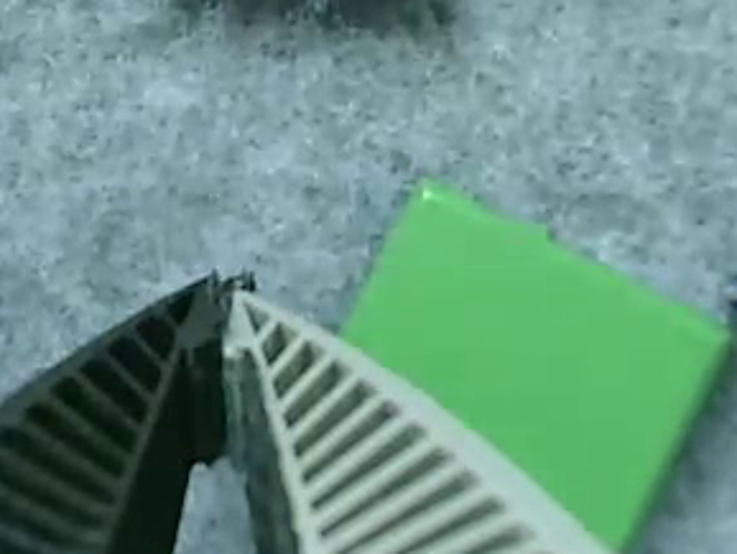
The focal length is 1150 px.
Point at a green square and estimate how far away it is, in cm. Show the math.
Location: (580, 371)
Endpoints: (371, 281), (680, 443)
Size in pixels = √((680 - 371)² + (443 - 281)²) = 349 px
Real size ≈ 3.5 cm
Distance from the camera = focal length × real size / size in pixels = 1150 × 3.5 / 349 = 11.5 cm
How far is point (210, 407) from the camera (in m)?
0.12
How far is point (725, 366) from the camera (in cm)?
12.4
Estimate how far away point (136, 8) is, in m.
0.14
